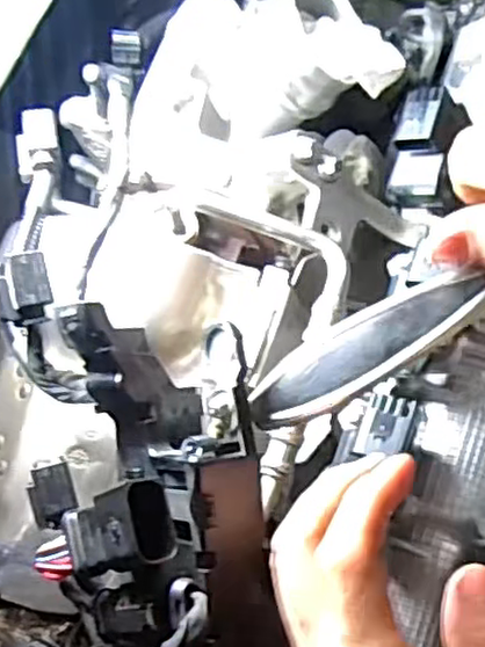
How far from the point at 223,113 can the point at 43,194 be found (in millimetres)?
123

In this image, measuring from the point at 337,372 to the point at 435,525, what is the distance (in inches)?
5.73

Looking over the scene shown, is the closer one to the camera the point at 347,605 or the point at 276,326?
the point at 347,605

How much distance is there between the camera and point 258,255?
18.57 inches

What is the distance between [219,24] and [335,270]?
16.8 centimetres

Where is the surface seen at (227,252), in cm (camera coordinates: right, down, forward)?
(-0.9, -4.0, 46.3)

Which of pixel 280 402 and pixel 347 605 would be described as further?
pixel 280 402

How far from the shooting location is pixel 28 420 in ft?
1.302

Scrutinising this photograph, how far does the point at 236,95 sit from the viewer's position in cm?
46.8

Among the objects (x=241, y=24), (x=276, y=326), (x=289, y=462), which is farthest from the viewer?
(x=241, y=24)

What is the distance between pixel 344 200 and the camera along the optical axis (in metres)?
0.423

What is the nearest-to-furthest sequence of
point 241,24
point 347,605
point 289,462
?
point 347,605
point 289,462
point 241,24

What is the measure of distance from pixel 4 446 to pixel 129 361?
126 mm

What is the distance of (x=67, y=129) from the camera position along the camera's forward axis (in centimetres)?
45.0

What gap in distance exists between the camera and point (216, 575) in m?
0.291

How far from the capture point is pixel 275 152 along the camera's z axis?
1.424ft

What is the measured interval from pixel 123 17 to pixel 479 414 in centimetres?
31.9

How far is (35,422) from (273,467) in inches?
5.08

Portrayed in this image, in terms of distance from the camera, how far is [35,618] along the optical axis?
37.9 centimetres

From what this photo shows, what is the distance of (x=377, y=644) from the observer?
0.235m

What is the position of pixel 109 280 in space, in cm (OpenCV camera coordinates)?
(-7.3, -2.3, 43.0)

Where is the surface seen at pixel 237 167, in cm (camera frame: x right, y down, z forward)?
(-0.3, -8.3, 43.9)

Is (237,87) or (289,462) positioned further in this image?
(237,87)
